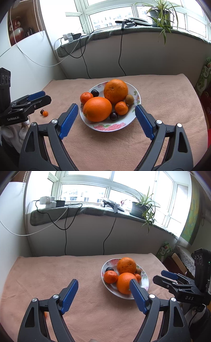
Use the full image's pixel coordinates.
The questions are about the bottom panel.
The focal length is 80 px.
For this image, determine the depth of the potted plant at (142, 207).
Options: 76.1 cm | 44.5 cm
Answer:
44.5 cm
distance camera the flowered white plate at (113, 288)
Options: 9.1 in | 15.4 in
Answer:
9.1 in
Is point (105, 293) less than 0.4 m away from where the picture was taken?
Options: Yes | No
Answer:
Yes
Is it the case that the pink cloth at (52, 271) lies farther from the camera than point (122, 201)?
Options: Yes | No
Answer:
No
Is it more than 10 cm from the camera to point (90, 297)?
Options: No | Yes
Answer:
Yes
